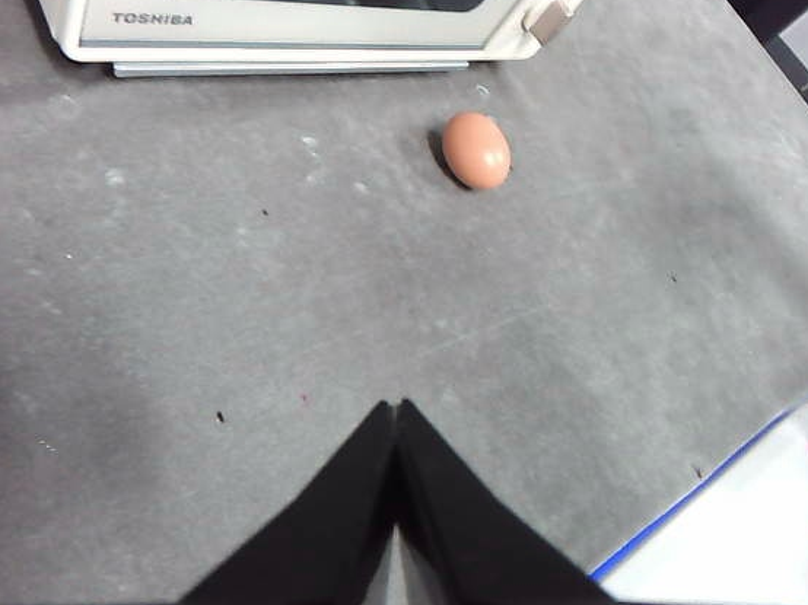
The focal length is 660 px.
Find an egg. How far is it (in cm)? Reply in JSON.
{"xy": [476, 150], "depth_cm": 45.6}
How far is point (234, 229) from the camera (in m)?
0.366
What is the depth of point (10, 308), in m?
0.289
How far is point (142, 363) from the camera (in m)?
0.305
